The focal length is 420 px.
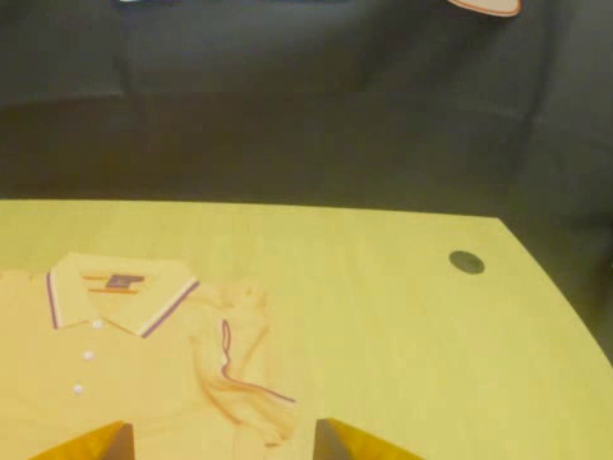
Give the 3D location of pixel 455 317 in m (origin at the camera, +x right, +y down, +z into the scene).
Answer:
(0.179, 0.111, 0.450)

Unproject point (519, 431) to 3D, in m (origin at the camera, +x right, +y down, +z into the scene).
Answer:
(0.221, 0.210, 0.313)

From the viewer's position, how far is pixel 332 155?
2.057ft

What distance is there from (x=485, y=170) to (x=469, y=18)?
29.1 cm

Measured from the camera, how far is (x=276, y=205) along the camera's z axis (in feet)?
2.07

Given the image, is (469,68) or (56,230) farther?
(469,68)

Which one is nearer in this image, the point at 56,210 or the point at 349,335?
the point at 349,335

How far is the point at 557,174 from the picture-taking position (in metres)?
0.64

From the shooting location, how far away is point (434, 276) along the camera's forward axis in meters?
0.52

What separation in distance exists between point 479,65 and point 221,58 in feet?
1.31

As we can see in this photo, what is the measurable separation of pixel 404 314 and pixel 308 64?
405 millimetres

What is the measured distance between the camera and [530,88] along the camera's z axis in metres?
0.58

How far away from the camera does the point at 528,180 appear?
65.6 centimetres

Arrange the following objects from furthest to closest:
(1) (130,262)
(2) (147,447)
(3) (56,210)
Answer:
1. (3) (56,210)
2. (1) (130,262)
3. (2) (147,447)

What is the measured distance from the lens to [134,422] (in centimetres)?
27.6

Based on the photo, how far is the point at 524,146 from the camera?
634mm

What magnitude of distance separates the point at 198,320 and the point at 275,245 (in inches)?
6.99

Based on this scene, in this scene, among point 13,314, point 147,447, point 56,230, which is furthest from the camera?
point 56,230

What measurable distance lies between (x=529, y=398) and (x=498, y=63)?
54.3 cm

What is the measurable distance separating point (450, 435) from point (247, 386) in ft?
0.64

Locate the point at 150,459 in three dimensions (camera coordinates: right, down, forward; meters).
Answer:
(-0.111, 0.200, 0.249)

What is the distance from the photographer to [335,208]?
0.64 m

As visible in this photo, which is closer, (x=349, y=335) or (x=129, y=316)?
(x=129, y=316)
